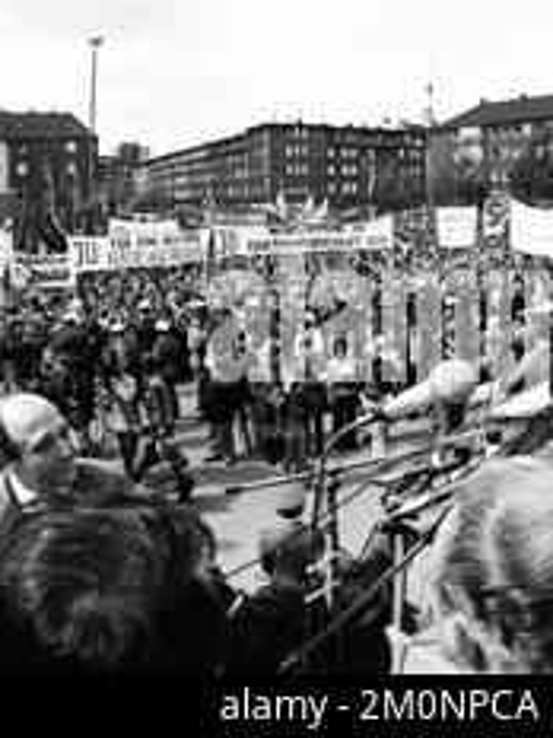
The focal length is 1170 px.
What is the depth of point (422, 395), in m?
3.818
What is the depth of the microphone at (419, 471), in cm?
361.7
